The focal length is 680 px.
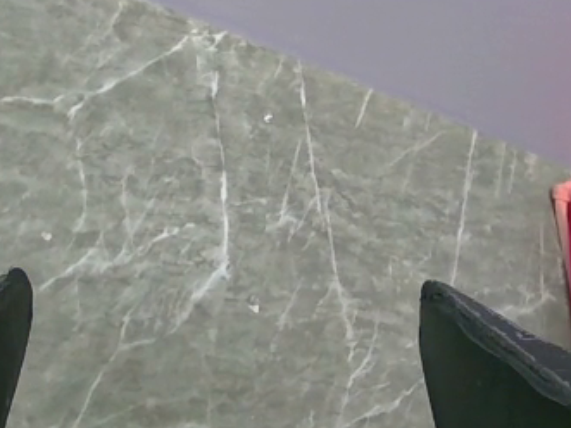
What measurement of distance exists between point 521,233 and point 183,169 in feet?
1.331

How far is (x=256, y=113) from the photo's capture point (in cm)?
65.6

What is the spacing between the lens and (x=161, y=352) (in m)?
0.505

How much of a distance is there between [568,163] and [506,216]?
164mm

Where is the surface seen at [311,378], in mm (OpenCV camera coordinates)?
(21, 136, 559)

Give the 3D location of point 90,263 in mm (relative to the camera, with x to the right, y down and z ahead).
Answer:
(-149, 37, 508)

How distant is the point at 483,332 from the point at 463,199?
0.659 m

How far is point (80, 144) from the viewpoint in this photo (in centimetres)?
54.7

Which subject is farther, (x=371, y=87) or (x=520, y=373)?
(x=371, y=87)

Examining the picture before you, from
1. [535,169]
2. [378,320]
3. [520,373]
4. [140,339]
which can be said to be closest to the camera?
[520,373]

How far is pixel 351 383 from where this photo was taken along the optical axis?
576mm

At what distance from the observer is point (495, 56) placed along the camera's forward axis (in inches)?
28.23

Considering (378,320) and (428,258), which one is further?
(428,258)

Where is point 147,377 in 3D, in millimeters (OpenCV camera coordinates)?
(-102, 120, 492)

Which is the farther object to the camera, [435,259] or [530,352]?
[435,259]

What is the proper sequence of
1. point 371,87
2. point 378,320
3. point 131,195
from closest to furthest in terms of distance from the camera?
1. point 131,195
2. point 378,320
3. point 371,87

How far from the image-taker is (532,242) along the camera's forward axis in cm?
77.7

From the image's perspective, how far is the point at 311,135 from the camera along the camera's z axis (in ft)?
2.228

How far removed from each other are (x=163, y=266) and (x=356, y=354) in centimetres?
18.7

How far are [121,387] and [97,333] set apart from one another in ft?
0.140

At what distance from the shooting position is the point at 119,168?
55.6 centimetres

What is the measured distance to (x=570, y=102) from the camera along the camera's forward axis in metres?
0.776

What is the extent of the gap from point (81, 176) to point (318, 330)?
236 millimetres
